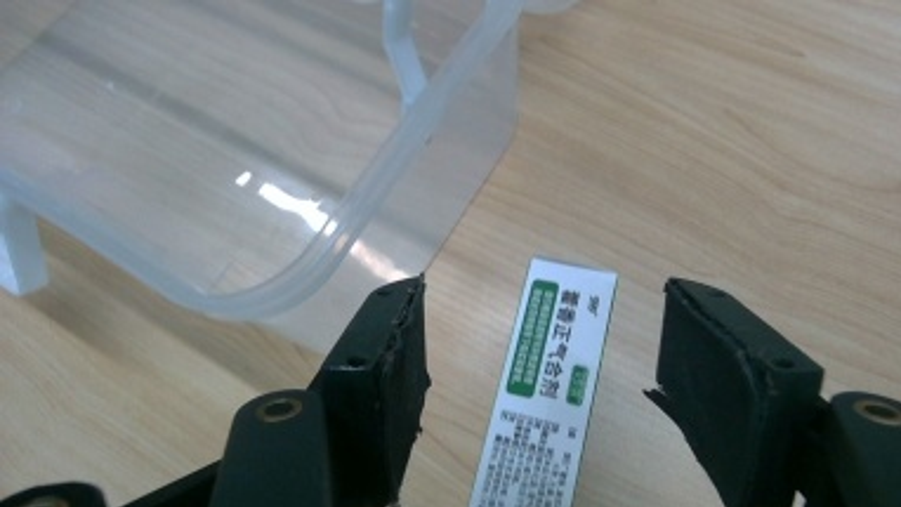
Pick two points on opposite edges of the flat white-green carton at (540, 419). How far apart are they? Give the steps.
Physical span ≈ 2.7 cm
Endpoints: (494, 410), (586, 429)
Span in pixels = √((586 - 494)² + (429 - 410)²) = 94 px
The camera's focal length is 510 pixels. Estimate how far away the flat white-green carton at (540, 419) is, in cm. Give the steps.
Distance = focal length × physical span / span in pixels = 510 × 2.7 / 94 = 14.6 cm
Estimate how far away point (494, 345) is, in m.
0.25
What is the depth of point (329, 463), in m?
0.06
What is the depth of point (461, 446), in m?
0.23
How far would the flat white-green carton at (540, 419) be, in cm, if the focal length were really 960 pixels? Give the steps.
Distance = focal length × physical span / span in pixels = 960 × 2.7 / 94 = 27.6 cm
